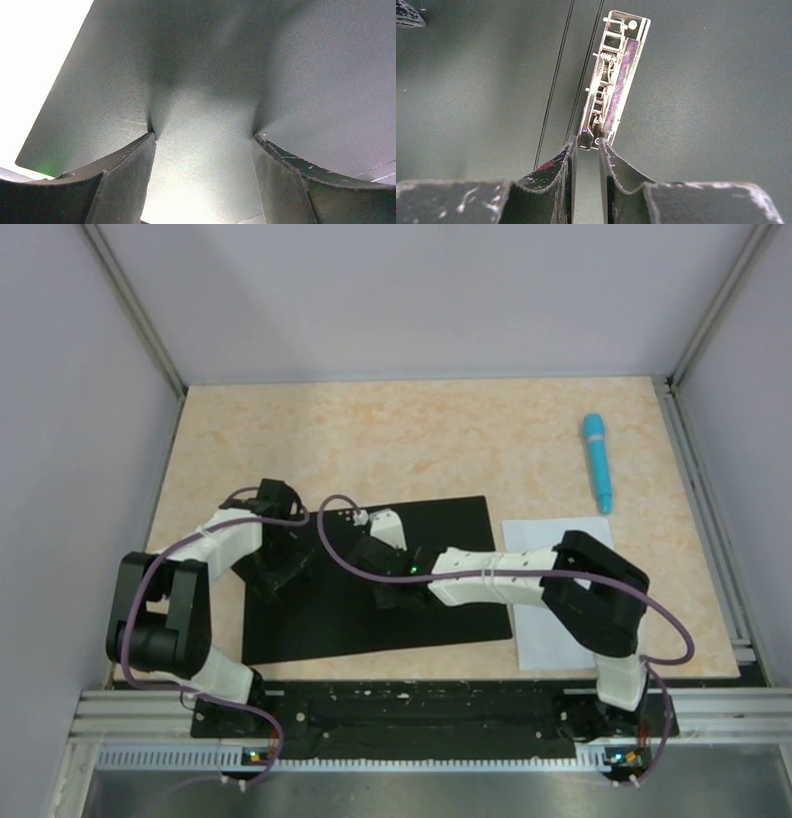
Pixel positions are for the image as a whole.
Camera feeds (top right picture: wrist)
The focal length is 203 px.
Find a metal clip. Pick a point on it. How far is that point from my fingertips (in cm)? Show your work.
Where the fingertips would meet: at (588, 141), depth ≈ 14.9 cm
Metal clip: at (613, 79), depth ≈ 14.6 cm
Forward = object depth − fingertip depth = 14.6 − 14.9 = -0.3 cm
Right of the fingertips ≈ 1.8 cm
Down from the fingertips ≈ -4.5 cm
Straight-line distance = √(forward² + right² + down²) = √((-0.3)² + 1.8² + (-4.5)²) = 4.9 cm
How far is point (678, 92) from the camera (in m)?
0.149
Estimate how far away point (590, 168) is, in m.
0.167
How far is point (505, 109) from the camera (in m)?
0.160
